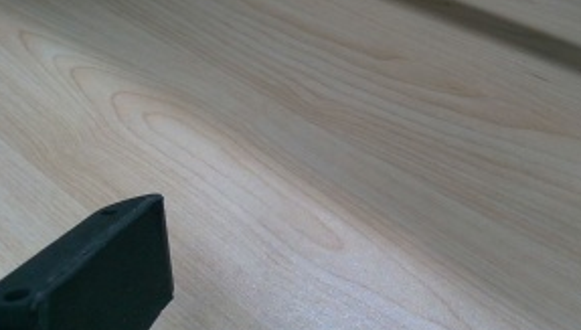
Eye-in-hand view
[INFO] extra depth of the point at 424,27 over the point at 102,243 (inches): 8
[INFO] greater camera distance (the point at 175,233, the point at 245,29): point at 245,29
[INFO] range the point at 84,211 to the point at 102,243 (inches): 4
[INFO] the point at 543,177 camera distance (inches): 7
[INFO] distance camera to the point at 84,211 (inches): 6
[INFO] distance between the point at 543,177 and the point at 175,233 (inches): 6
